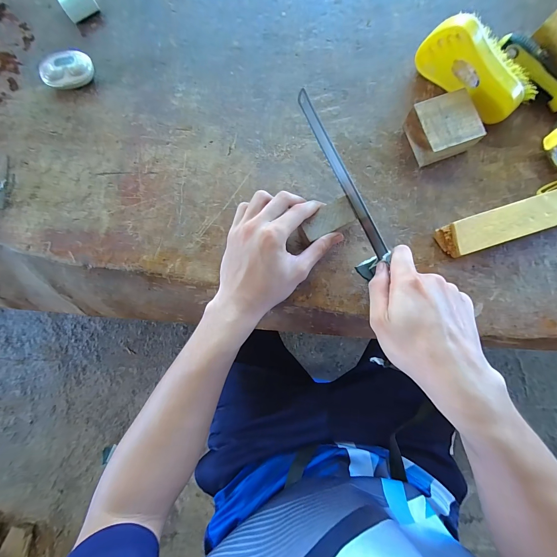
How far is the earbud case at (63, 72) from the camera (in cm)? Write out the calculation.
Edge pixels: (38, 70), (94, 70)
Physical span across the line of sight ≈ 7.1 cm
Apparent span = 94 - 38 = 56 px
Focal length ≈ 270 px
Distance from the camera = focal length · physical span / apparent span = 270 · 7.1 / 56 = 34.2 cm
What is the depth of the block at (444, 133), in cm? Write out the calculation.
Edge pixels: (407, 139), (477, 112)
Physical span across the line of sight ≈ 8.6 cm
Apparent span = √((477 - 407)² + (139 - 112)²) = 75 px
Distance from the camera = focal length · physical span / apparent span = 270 · 8.6 / 75 = 31.0 cm
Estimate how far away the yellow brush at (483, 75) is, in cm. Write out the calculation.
Edge pixels: (434, 29), (515, 110)
Physical span across the line of sight ≈ 12.7 cm
Apparent span = √((515 - 434)² + (110 - 29)²) = 115 px
Distance from the camera = focal length · physical span / apparent span = 270 · 12.7 / 115 = 29.8 cm
